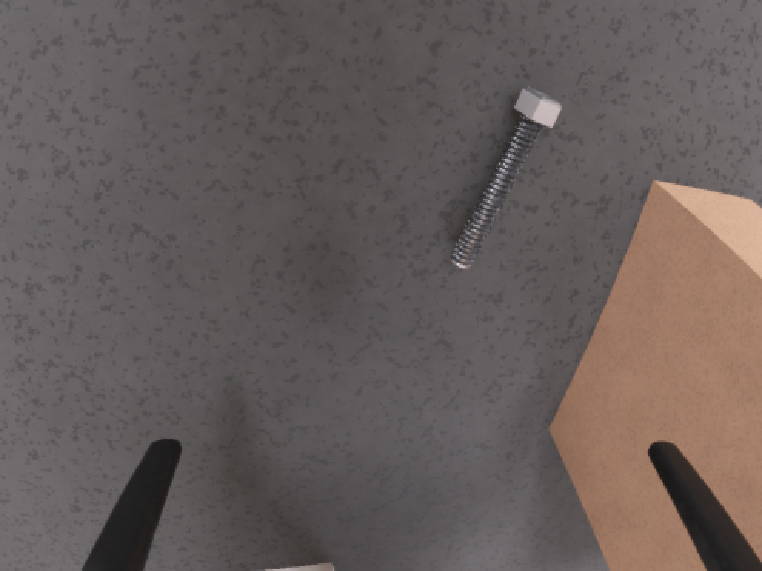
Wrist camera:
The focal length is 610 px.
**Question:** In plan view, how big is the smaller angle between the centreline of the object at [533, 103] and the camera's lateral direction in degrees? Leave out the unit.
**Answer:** 67

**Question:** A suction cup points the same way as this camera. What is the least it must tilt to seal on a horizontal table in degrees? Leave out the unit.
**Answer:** 35

